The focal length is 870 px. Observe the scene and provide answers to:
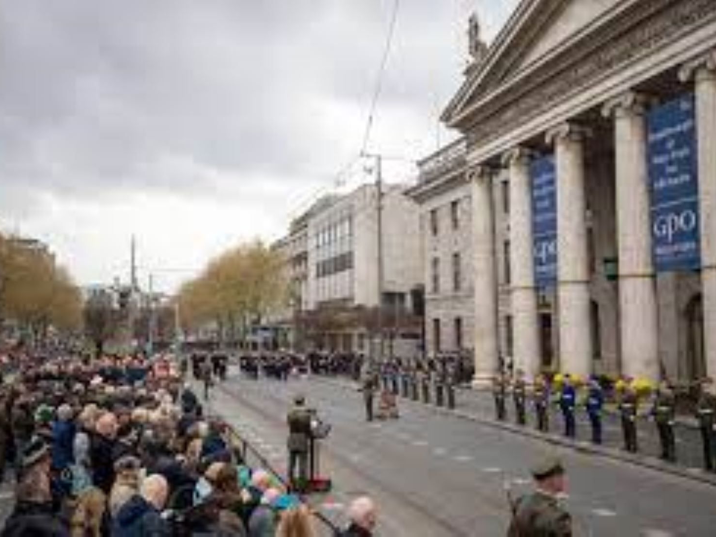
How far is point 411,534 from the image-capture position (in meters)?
12.5

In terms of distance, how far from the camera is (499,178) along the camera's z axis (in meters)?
46.9

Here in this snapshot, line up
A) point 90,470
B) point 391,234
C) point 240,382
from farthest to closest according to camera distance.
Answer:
1. point 391,234
2. point 240,382
3. point 90,470

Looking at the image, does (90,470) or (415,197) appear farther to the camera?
(415,197)

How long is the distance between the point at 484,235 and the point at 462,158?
43.8ft

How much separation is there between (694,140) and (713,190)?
1.60 metres

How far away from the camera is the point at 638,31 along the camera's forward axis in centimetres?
2612

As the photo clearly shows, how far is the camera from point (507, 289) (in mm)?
46797

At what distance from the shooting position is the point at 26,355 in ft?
180

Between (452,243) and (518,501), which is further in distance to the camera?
(452,243)

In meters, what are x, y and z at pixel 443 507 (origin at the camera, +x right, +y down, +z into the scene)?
(1.41, 3.93, 14.31)

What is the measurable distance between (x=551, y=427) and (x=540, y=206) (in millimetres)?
10259

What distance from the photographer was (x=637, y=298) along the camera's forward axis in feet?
87.7

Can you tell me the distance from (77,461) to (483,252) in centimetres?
2951

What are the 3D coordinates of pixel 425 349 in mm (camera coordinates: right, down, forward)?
(4517, 5446, 58474)

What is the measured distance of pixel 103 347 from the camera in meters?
63.4

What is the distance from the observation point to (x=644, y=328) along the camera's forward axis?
26.6 meters

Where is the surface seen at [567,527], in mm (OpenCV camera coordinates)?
(1408, 1743, 5847)

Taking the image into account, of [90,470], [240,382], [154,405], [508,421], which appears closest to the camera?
[90,470]

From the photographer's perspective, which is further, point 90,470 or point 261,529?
point 90,470

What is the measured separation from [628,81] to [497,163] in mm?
12302

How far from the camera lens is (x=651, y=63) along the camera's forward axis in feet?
83.4

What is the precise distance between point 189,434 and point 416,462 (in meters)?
9.25
